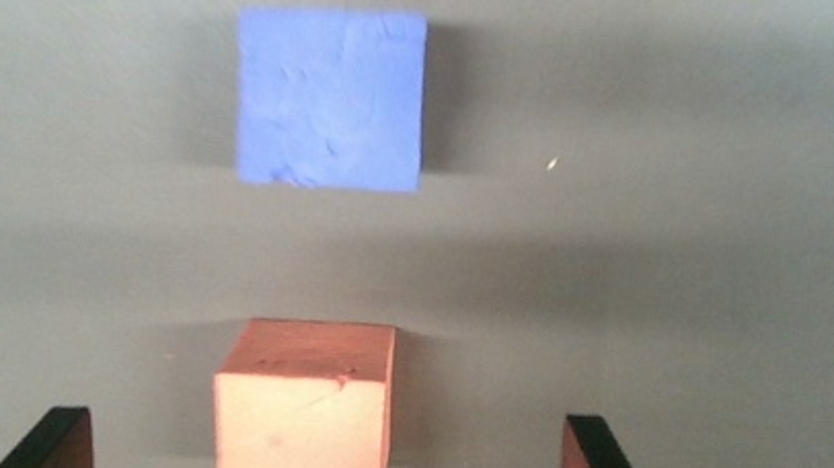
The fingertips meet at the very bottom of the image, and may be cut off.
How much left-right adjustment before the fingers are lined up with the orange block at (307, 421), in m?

Left: 0.015 m.

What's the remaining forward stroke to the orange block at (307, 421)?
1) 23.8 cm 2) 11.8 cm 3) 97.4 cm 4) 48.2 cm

2

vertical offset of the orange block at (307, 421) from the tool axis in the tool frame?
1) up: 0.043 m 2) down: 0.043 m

2

